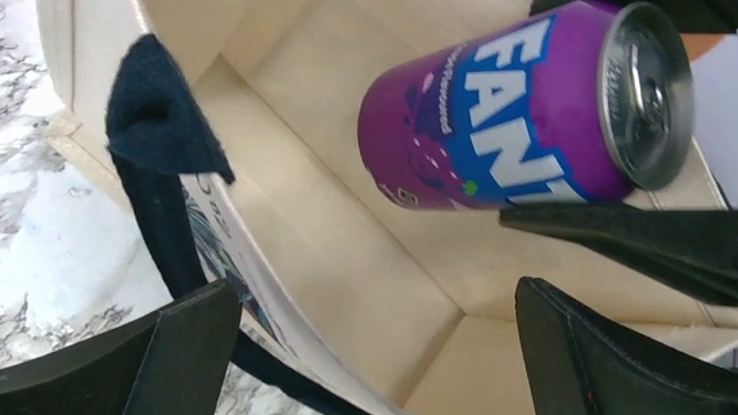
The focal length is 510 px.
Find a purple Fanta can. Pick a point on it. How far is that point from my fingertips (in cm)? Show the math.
Where the fingertips would meet: pixel (376, 287), depth: about 14.9 cm
Purple Fanta can: pixel (566, 105), depth: about 13.4 cm
Forward = object depth - fingertip depth = 13.4 - 14.9 = -1.5 cm
Right of the fingertips: about 5.1 cm
Down from the fingertips: about -5.0 cm
Distance = sqrt(forward^2 + right^2 + down^2) = sqrt((-1.5)^2 + 5.1^2 + (-5.0)^2) = 7.3 cm
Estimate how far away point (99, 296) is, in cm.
32.4
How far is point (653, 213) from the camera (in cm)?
13.0
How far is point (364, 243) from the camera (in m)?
0.415
